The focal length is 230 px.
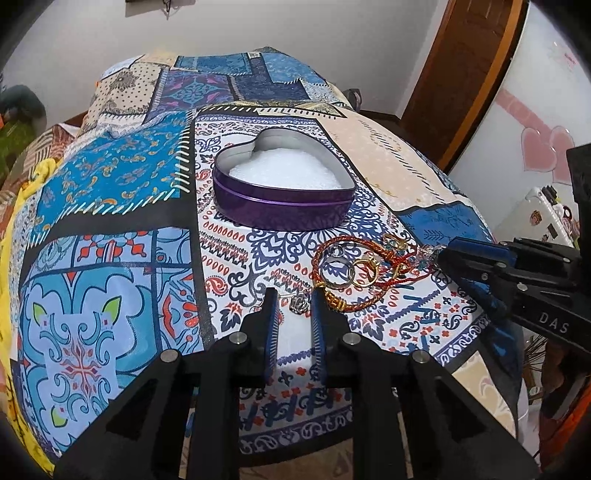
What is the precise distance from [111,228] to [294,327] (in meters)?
0.149

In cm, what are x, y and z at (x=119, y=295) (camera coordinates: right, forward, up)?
(-10.6, 10.3, -3.5)

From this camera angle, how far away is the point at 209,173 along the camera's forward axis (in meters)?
0.193

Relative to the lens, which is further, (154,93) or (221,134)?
(154,93)

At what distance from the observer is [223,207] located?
0.149m

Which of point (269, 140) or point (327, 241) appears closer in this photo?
point (327, 241)

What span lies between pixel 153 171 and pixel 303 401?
222mm

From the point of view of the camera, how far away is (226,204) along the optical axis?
145mm

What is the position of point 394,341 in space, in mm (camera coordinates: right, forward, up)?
(57, 112, -60)

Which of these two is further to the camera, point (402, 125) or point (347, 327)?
point (402, 125)

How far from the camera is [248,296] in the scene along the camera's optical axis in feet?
0.413

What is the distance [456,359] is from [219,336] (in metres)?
0.137

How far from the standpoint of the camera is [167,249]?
13.5 centimetres

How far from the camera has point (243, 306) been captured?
0.401 feet

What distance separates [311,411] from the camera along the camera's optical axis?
8.5 cm

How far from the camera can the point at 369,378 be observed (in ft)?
0.187

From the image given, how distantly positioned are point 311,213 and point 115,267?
136mm

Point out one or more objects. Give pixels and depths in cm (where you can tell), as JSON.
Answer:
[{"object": "wooden door", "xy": [458, 69]}, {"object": "patchwork bedspread", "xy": [110, 192], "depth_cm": 15.3}]
